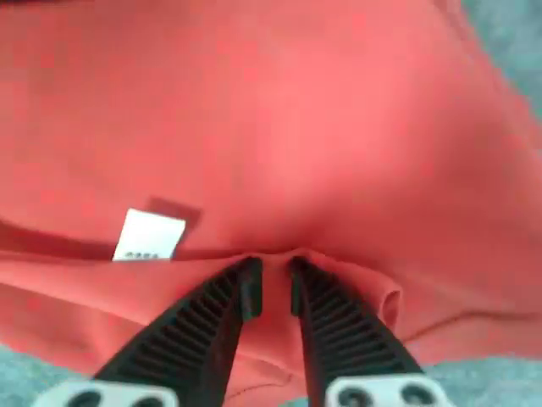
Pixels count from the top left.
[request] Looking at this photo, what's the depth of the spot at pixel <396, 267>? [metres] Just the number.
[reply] 0.134
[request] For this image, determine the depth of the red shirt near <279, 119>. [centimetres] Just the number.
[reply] 11.3
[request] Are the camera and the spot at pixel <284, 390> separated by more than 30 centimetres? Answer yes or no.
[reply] no
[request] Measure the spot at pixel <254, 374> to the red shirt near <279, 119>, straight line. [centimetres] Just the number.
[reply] 9.7
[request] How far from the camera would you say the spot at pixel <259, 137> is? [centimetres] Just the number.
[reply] 11.5
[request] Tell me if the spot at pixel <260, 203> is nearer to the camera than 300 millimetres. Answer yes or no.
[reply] yes
